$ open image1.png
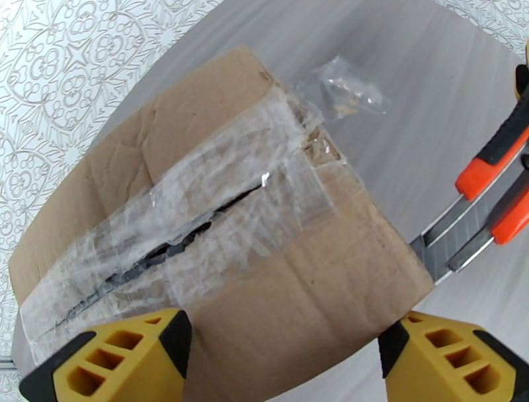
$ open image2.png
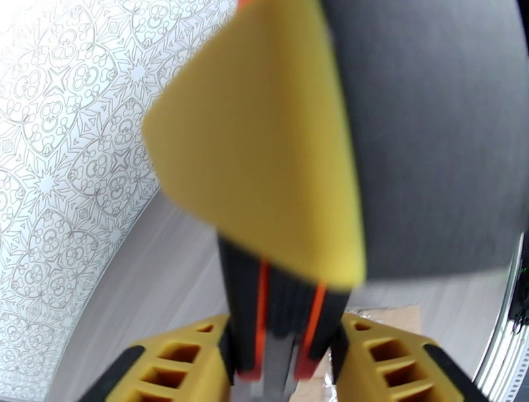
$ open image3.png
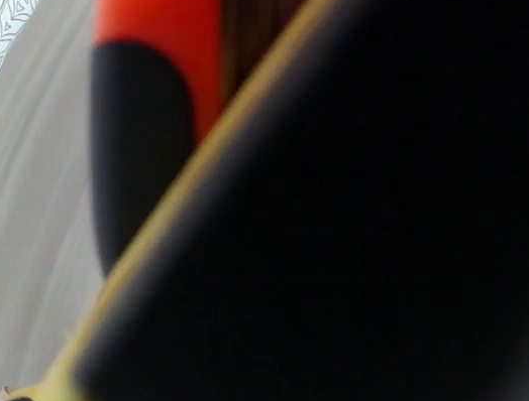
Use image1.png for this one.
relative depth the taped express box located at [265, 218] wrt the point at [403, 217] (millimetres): -152
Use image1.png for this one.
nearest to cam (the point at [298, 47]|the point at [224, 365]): point at [224, 365]
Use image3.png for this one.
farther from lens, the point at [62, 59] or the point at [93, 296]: point at [62, 59]
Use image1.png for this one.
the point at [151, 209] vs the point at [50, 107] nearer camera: point at [151, 209]
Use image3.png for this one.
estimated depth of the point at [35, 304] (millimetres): 330
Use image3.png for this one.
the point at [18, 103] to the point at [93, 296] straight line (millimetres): 222
